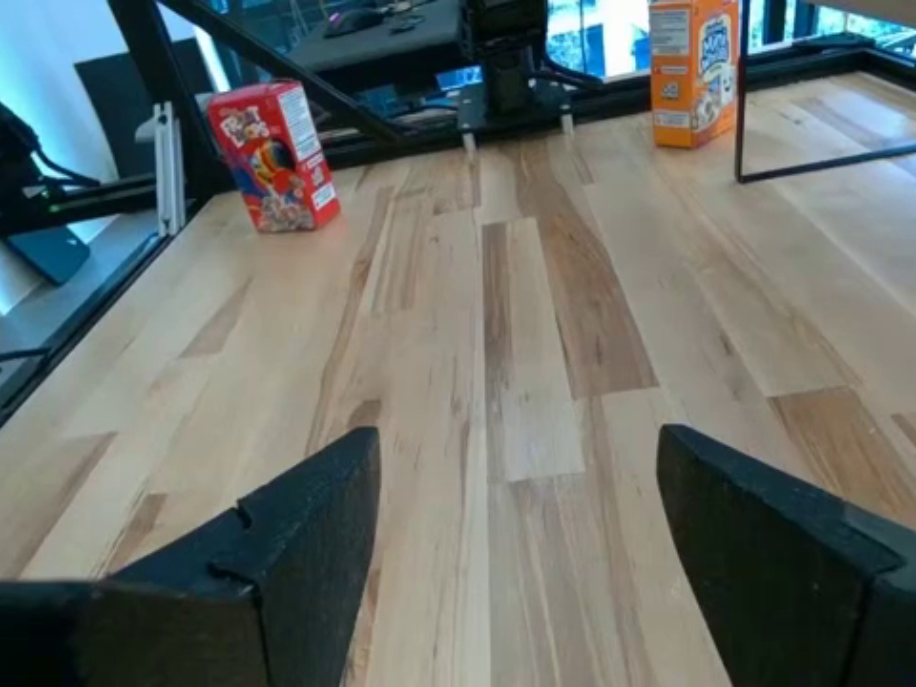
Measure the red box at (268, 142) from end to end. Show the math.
True size ≈ 12.6 cm
Edge pixels: (250, 86), (297, 229)
Size in pixels = √((297 − 250)² + (229 − 86)²) = 151 px
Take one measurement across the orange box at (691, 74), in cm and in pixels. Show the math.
True size ≈ 7.7 cm
Edge pixels: (651, 74), (735, 74)
Size in pixels = 735 − 651 = 84 px
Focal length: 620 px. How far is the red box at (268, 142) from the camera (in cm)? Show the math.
Depth = focal length × true size ÷ size in pixels = 620 × 12.6 ÷ 151 = 51.7 cm
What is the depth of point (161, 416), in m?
0.374
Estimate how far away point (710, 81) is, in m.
0.535
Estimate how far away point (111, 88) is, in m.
3.417
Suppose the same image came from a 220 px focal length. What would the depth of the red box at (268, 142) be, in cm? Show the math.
Depth = focal length × true size ÷ size in pixels = 220 × 12.6 ÷ 151 = 18.4 cm
